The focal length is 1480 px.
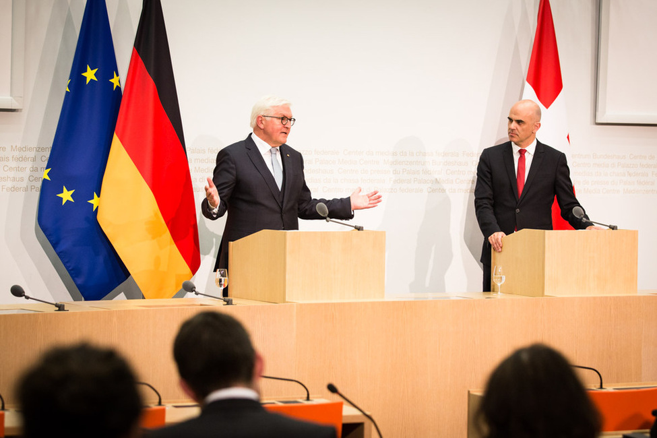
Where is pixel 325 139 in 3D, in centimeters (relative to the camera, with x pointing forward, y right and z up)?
(1229, -2, 66)

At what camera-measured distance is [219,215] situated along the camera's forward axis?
8.91 m

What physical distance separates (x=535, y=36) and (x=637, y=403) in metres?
7.19

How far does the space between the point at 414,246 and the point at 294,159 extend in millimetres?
3357

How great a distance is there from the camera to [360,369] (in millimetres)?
7004

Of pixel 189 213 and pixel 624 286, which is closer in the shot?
pixel 624 286

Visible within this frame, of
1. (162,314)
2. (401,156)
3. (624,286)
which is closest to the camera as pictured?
(162,314)

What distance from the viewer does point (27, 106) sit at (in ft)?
35.7

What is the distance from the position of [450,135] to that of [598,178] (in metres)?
1.55

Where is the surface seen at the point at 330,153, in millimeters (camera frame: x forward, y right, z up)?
(12289, 17, 547)

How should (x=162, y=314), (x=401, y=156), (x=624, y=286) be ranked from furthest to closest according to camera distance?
(x=401, y=156)
(x=624, y=286)
(x=162, y=314)

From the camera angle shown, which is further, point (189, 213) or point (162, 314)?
point (189, 213)

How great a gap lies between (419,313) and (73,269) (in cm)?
372

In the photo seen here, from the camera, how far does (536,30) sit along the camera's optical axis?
1305 centimetres

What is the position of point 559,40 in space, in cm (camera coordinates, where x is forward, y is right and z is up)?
(1331, 209, 161)

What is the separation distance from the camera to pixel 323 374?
685cm

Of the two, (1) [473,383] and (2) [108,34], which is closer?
(1) [473,383]

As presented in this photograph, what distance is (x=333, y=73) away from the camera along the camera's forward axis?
40.5 feet

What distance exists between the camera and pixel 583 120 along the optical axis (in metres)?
13.4

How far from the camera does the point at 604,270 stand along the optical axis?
26.7ft

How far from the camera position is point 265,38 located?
12.0 metres

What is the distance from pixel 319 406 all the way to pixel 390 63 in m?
7.50

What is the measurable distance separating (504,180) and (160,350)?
14.7ft
